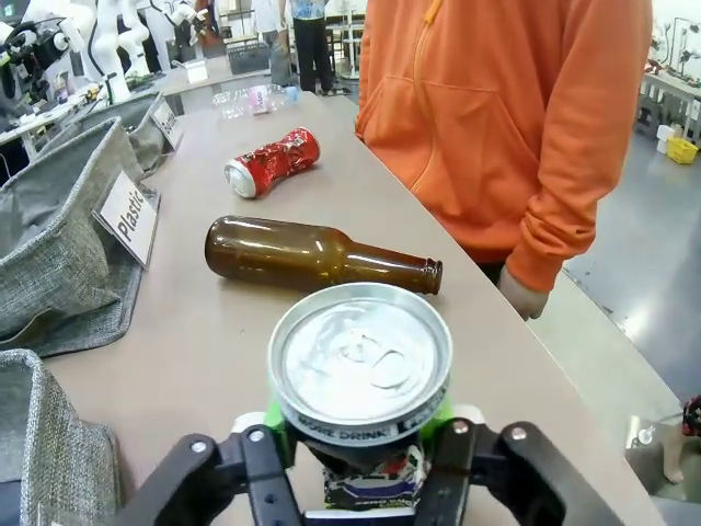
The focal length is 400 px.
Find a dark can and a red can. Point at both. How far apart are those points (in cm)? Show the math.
Dark can: at (359, 362), depth ≈ 10.4 cm
Red can: at (272, 162), depth ≈ 46.2 cm
Difference in the image plane ≈ 18.7 cm
Depth difference = 46.2 - 10.4 = 35.8 cm
Distance = √(difference in the image plane² + depth difference²) = √(18.7² + 35.8²) = 40.4 cm
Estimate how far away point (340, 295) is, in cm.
12.0
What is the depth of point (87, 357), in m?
0.275
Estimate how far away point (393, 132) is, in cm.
55.3
